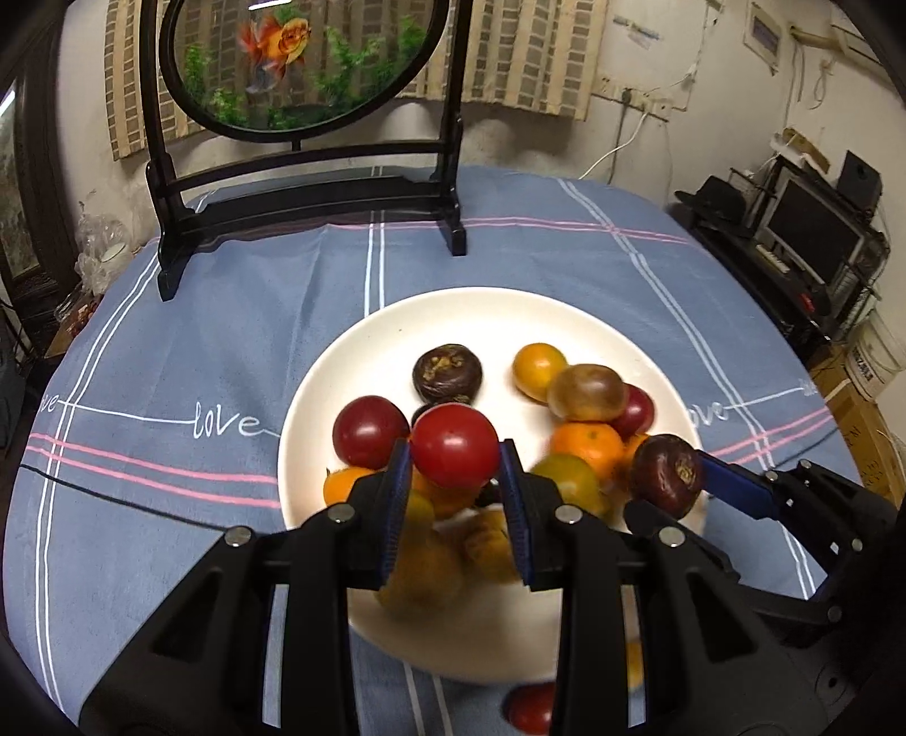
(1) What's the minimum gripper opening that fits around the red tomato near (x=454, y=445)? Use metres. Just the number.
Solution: 0.030
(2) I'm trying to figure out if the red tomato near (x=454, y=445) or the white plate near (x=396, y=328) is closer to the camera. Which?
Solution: red tomato
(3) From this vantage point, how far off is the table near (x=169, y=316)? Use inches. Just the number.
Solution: 10.4
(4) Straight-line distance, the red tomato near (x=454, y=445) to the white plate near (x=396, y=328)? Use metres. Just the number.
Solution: 0.147
